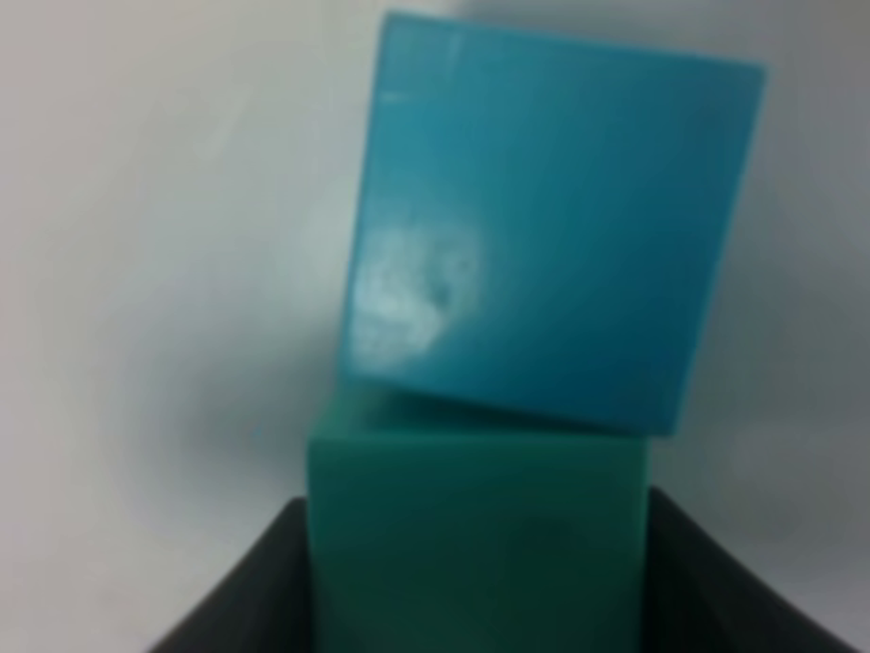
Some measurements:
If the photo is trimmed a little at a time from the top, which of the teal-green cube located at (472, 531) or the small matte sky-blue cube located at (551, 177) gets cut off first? The small matte sky-blue cube.
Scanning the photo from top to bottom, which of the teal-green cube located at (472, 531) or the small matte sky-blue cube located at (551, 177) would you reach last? The teal-green cube.
